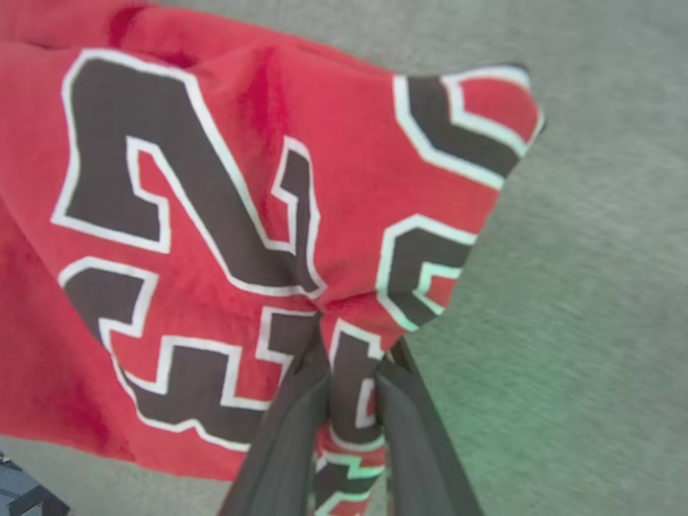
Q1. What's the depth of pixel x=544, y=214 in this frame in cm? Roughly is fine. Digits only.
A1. 12

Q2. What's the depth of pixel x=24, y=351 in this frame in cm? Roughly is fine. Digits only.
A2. 13

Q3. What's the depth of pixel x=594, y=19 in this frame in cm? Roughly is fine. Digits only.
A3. 11

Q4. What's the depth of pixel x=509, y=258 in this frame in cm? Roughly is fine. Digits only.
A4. 12

